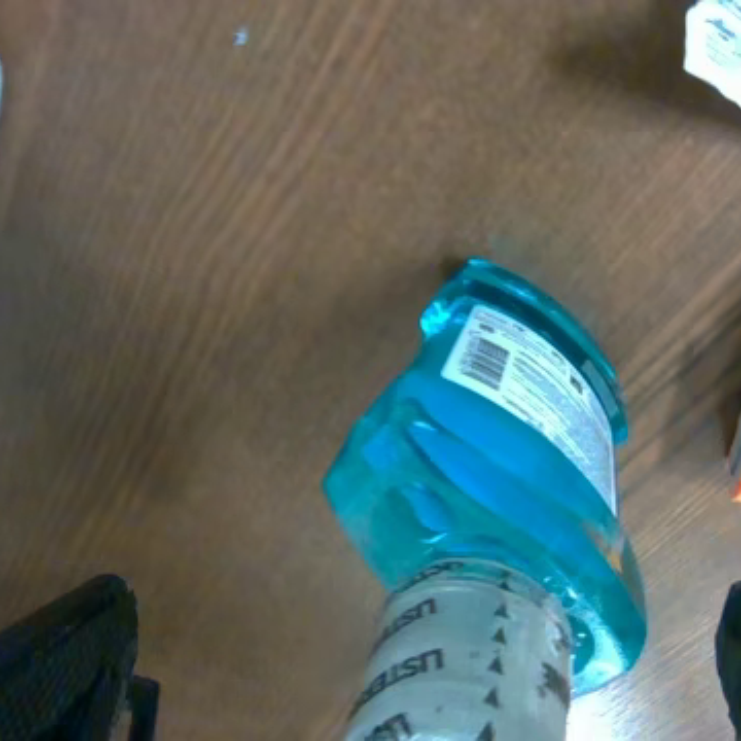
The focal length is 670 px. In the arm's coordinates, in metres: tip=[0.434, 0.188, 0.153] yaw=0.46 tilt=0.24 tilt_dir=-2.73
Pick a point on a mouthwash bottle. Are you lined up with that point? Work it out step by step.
Mouthwash bottle: at (468, 480)
Where the gripper would land: (454, 521)
Error right in the image ~ 0.000 m
Error up in the image ~ 0.001 m
Image right, in the arm's axes = (cos(yaw), sin(yaw)) = (cos(0.46), sin(0.46)) = (0.896, 0.444)
Image up, in the arm's axes = (-sin(yaw), cos(yaw)) = (-0.444, 0.896)
Move = error right * image right + error up * image up = 0.000 * (0.896, 0.444) + 0.001 * (-0.444, 0.896) = (0.000, 0.001) m
Goal = tip + move = (0.434, 0.188) + (0.000, 0.001) = (0.434, 0.189) m
Length of the move = sqrt(0.000**2 + 0.001**2) = 0.001 m
Lined up (within 0.02 m)? 0.001 < 0.02, so yes
